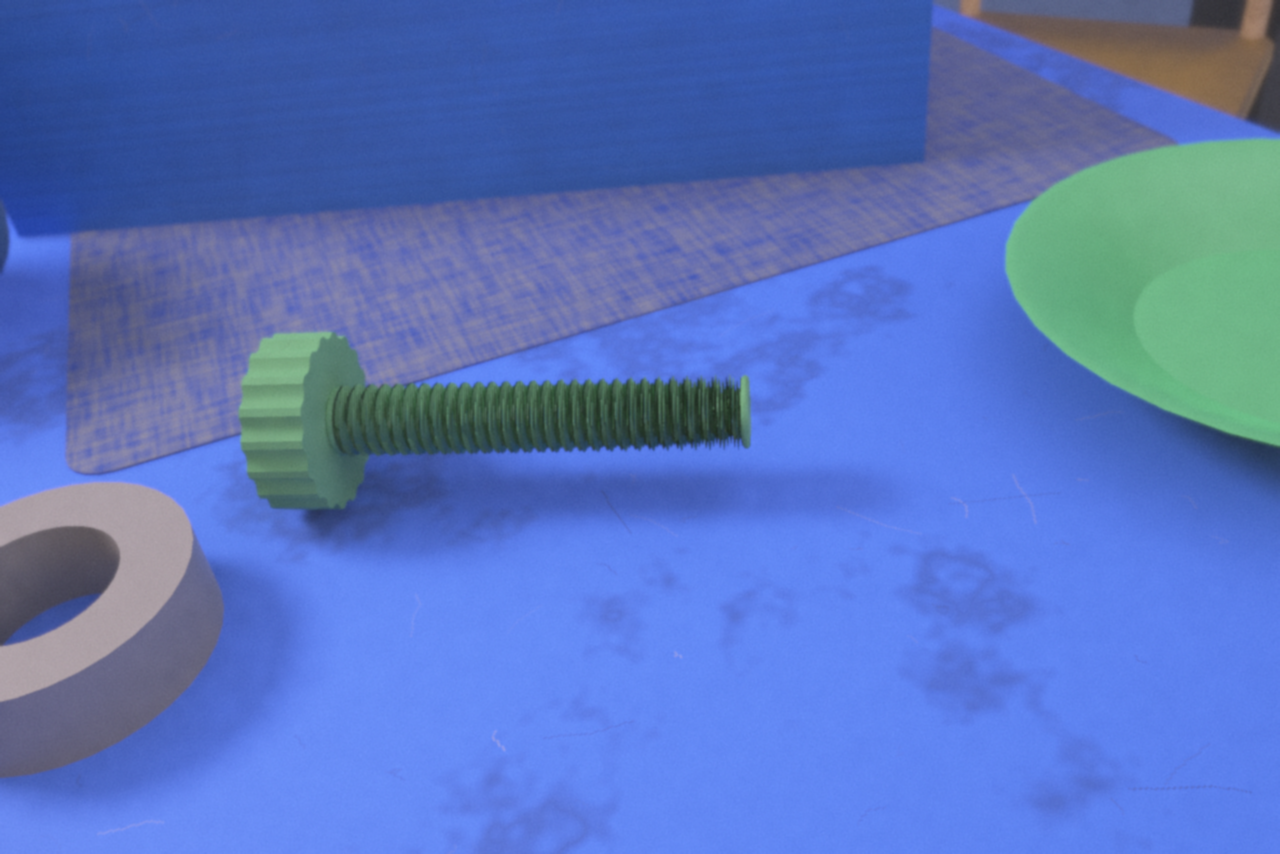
What's the depth to the bolt at 341,422? Roughly is fine.
~24 centimeters

Which object lies further away from the lens, point 163,575 or point 566,502?
point 566,502

Is point 1199,237 more than 38 centimeters from where the picture was taken?
no

Which one is closer up, point 845,89 or point 1,733?
point 1,733

